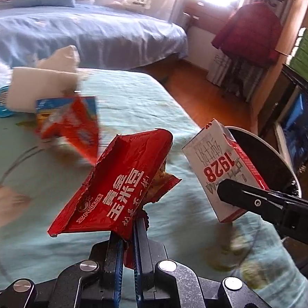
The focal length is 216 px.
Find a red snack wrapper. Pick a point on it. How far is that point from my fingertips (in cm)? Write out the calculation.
Where the fingertips would meet: at (125, 226), depth ≈ 13.1 cm
Red snack wrapper: at (115, 194), depth ≈ 10.6 cm
Ahead = object depth − fingertip depth = 10.6 − 13.1 = -2.5 cm
Right of the fingertips ≈ -0.5 cm
Down from the fingertips ≈ -2.3 cm
Straight-line distance = √(ahead² + right² + down²) = √((-2.5)² + (-0.5)² + (-2.3)²) = 3.4 cm
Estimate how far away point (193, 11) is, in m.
1.948
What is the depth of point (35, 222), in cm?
14.9
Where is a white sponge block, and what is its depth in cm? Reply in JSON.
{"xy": [42, 88], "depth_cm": 20.5}
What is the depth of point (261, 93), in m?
1.583
